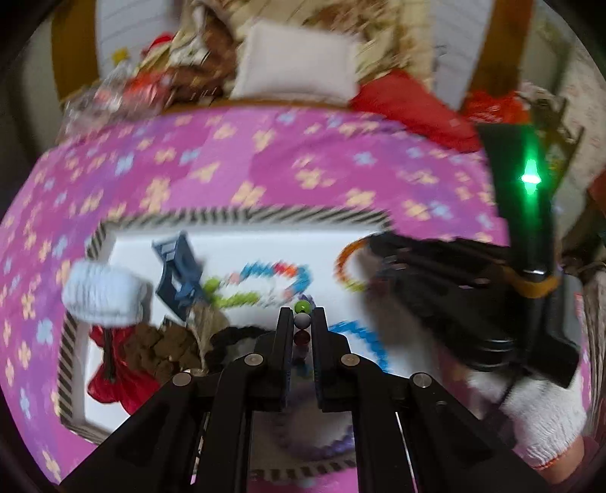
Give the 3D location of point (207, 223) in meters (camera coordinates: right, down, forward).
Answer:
(-0.099, -0.032, 0.224)

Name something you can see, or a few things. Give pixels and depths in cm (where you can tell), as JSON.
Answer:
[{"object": "bead strand", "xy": [302, 320]}, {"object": "white tray", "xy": [246, 246], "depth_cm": 23.4}]

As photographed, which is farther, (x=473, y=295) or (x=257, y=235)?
(x=257, y=235)

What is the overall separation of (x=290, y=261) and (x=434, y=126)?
56.4cm

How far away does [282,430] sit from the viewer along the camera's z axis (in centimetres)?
14.0

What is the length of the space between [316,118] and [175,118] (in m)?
0.334

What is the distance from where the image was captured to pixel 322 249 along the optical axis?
24.2 cm

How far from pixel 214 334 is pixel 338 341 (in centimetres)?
10.3

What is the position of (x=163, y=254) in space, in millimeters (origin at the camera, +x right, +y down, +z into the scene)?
(-103, 0, 150)

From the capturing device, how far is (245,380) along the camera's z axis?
6.9 cm

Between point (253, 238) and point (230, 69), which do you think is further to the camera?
point (230, 69)

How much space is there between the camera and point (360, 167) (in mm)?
350

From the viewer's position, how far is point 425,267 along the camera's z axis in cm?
12.0

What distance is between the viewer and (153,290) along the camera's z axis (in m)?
0.193

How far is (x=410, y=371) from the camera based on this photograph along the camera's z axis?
0.576 ft

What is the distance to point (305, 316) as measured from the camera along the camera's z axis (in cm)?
12.2

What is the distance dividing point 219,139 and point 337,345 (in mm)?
398

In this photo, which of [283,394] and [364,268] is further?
[364,268]
